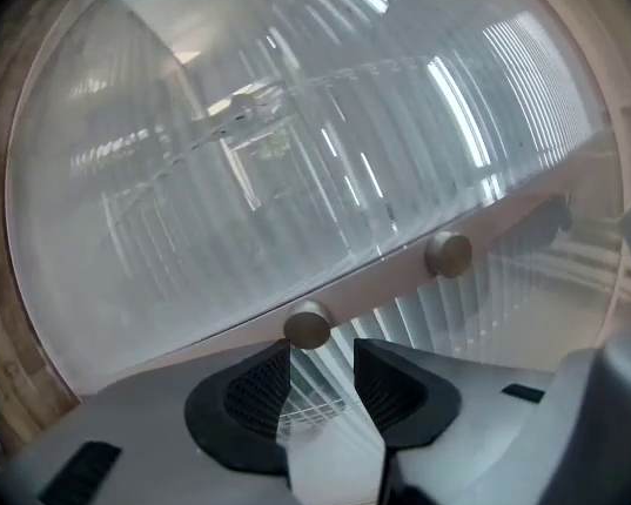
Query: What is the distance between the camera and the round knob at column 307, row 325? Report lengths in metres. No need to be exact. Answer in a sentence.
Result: The estimated depth of the round knob at column 307, row 325 from the camera is 0.11 m.
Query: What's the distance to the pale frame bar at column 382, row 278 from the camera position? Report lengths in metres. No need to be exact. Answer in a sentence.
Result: From the viewpoint of this photo, the pale frame bar at column 382, row 278 is 0.11 m away.
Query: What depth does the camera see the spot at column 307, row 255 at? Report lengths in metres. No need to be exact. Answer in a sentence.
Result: The range from the camera to the spot at column 307, row 255 is 0.13 m.
